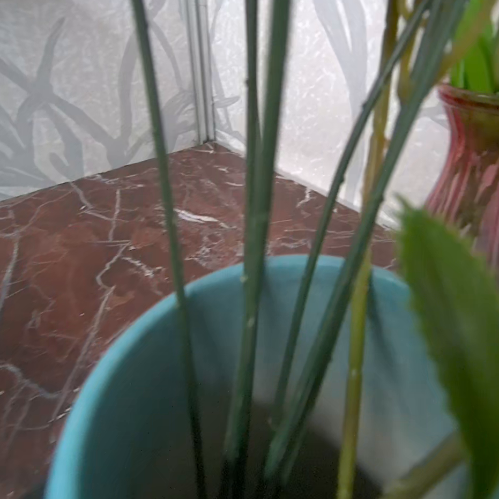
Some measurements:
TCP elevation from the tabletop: 17.7 centimeters
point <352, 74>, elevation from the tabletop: 16.9 centimeters
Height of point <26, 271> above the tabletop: 0.0 centimeters
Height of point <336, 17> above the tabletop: 23.6 centimeters
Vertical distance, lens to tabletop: 26.8 centimeters
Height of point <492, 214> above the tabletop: 13.1 centimeters
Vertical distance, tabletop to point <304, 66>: 16.6 centimeters
